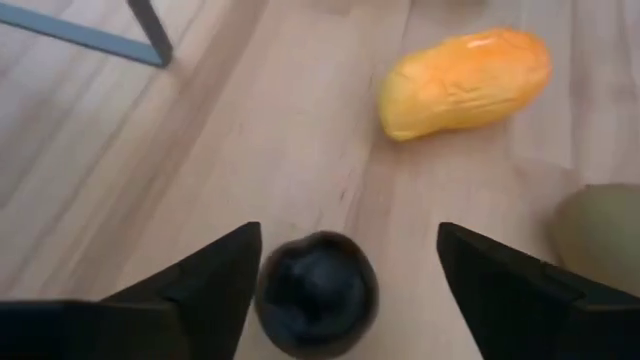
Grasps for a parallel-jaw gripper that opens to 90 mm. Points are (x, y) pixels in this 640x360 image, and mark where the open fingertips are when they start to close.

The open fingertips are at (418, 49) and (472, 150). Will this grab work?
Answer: Yes

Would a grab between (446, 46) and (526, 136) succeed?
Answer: Yes

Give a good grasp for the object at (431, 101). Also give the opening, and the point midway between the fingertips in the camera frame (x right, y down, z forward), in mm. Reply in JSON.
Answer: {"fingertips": [[384, 55], [451, 161]], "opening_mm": 89, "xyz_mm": [61, -52, 212]}

